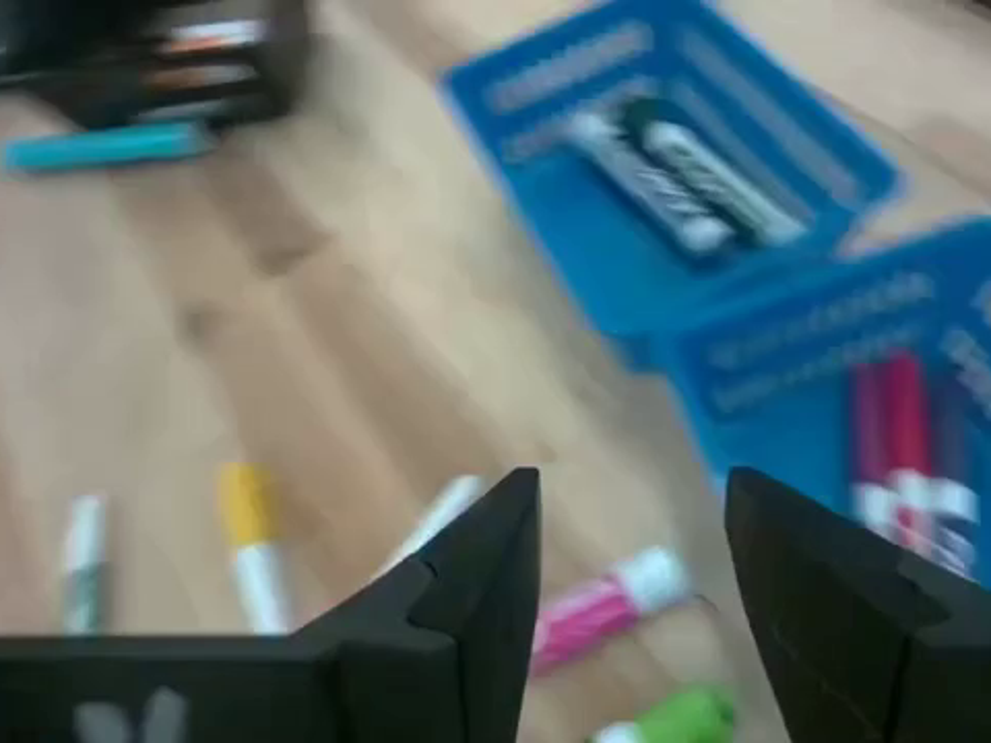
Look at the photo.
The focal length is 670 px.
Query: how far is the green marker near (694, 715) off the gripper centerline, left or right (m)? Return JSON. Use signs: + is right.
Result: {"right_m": 0.024}
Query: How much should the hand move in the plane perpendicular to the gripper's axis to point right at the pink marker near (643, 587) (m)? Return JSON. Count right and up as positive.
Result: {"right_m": 0.011, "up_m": -0.078}
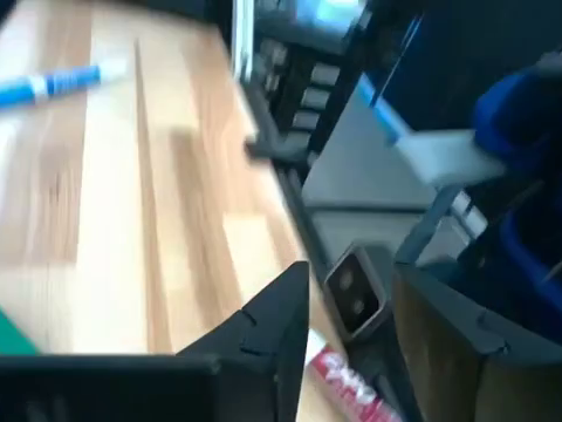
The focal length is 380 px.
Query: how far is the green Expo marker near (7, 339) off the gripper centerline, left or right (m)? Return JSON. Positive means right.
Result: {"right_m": -0.146}
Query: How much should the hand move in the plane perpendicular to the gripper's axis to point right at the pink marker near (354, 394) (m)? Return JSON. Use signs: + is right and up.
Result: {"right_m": 0.009, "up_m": -0.103}
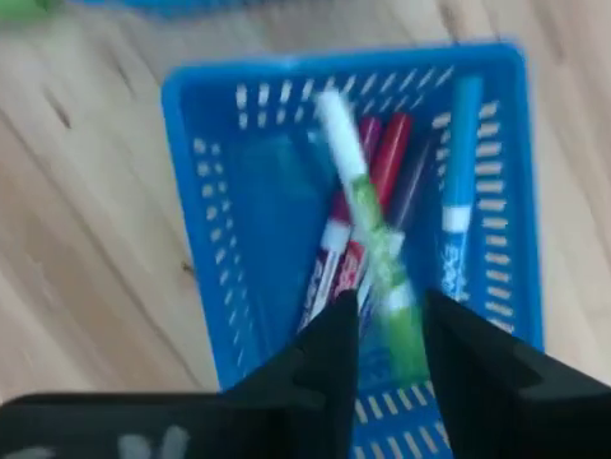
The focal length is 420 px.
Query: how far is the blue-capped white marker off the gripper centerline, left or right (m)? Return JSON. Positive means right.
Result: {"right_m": 0.031}
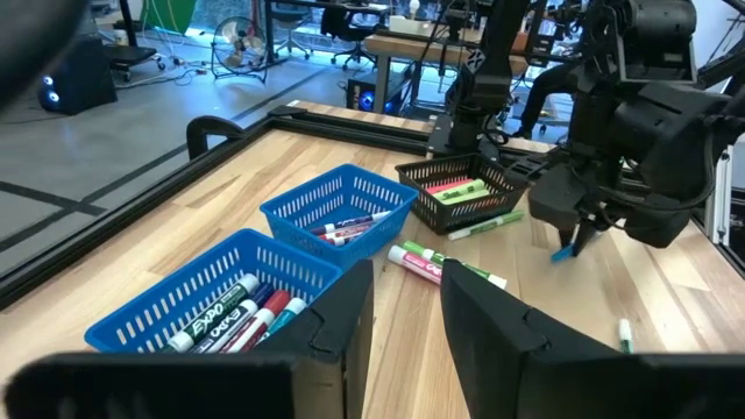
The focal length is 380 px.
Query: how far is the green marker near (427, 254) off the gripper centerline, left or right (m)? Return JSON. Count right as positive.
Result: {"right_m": 0.047}
